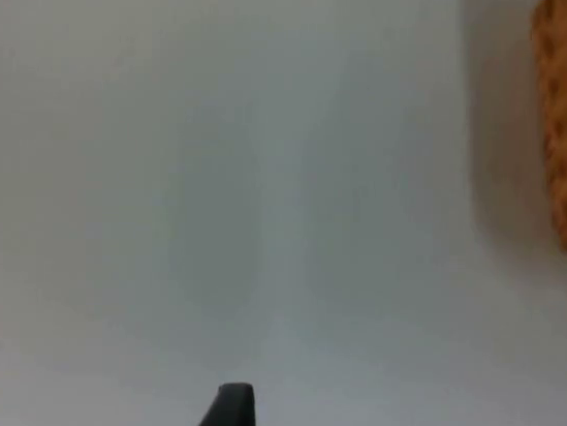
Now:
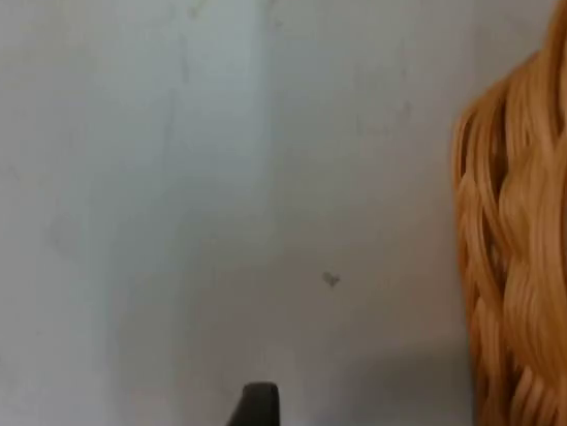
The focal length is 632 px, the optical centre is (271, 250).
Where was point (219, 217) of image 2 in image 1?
[442, 46]
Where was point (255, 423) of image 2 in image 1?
on the gripper
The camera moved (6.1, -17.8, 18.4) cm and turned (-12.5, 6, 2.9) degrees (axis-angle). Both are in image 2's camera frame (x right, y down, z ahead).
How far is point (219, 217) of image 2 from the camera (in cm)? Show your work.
Match in image 1: (442, 46)
Lens distortion: small
Corrected for the turn = (442, 46) rotated by (12.5, -6, -2.9) degrees = (371, -121)
Shift in y = -121 - 217 = -338 px
Pixels from centre = -121 - 250 = -371 px
Depth = (focal length · move down - pixels from centre · move ahead) / shift = (632 · (-17.8) - (-371) · 18.4) / (-338) = (-11249.6 - (-6826.4)) / (-338) = -4423.2 / (-338) = 13.1 cm
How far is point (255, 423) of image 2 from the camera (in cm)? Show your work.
Match in image 1: it moves with the camera, so can't triangulate
Depth by eye ≈ 12.8 cm
